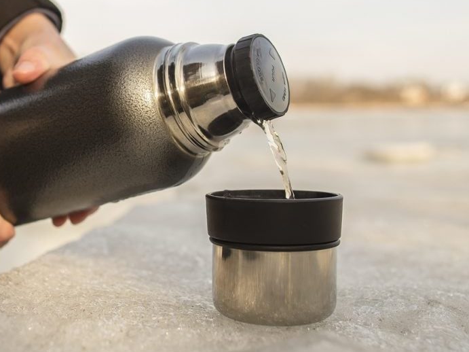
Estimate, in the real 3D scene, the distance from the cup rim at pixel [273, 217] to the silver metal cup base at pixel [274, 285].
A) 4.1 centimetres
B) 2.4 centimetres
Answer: A
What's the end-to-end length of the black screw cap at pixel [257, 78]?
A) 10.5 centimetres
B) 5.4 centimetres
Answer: B
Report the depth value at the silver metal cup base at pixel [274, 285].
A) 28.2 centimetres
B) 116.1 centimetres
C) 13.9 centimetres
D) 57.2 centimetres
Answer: D
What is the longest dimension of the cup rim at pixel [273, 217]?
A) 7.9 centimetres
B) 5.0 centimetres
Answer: A
